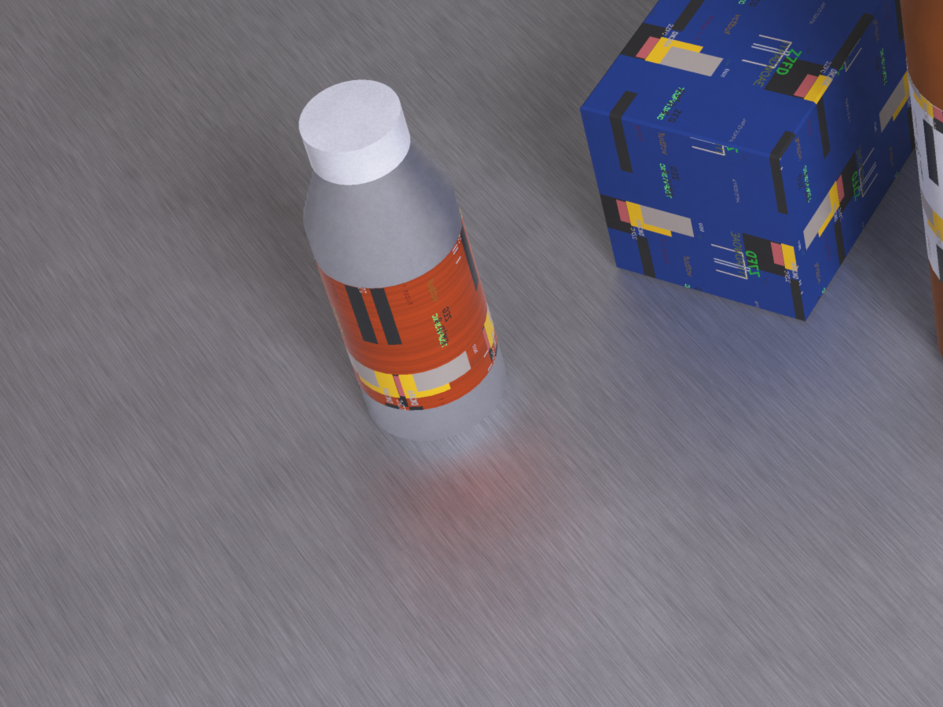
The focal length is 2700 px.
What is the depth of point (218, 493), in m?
0.846
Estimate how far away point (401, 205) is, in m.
0.778
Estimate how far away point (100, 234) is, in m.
0.937
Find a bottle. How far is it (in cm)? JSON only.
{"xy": [398, 266], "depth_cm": 78.6}
